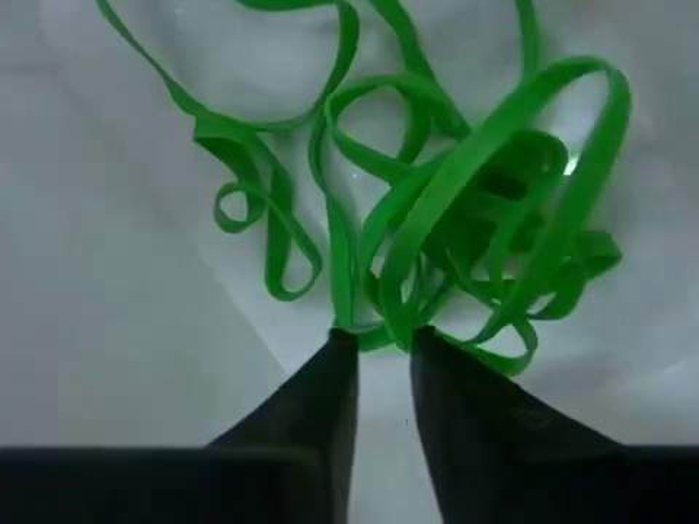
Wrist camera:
(1) From the camera, how far is point (641, 389)?
A: 0.576 metres
B: 0.135 metres
C: 0.279 metres
D: 1.193 metres
Solution: B
(2) Any idea how far point (682, 155) is from point (533, 414)?
A: 0.044 metres
B: 0.013 metres
C: 0.081 metres
D: 0.024 metres
Solution: C
(3) What's the range from the camera to point (682, 155)?
A: 0.058 metres
B: 0.110 metres
Solution: B
(4) Estimate how far from the lens point (511, 248) is.
A: 0.233 metres
B: 0.108 metres
C: 0.158 metres
D: 0.073 metres
Solution: B
(5) What's the distance between point (641, 389) and point (583, 205)?
A: 0.067 metres
B: 0.018 metres
C: 0.035 metres
D: 0.010 metres
Solution: A
(6) Tell me the distance from the camera to point (583, 205).
A: 0.747 metres
B: 0.385 metres
C: 0.102 metres
D: 0.198 metres
Solution: C
